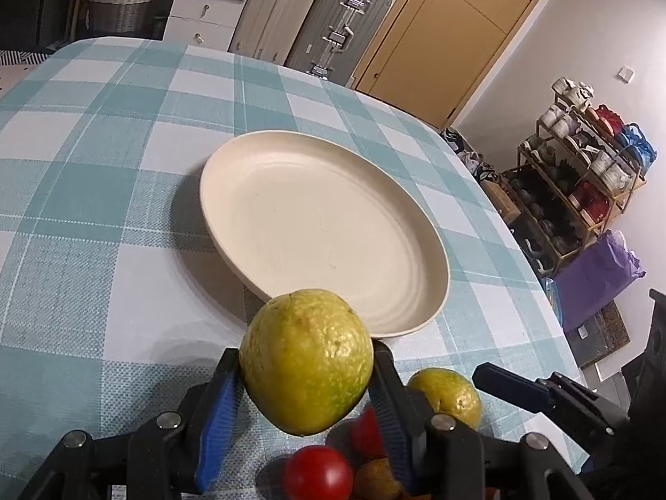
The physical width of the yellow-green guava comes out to 4.5 cm.
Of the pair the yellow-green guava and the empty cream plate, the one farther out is the empty cream plate.
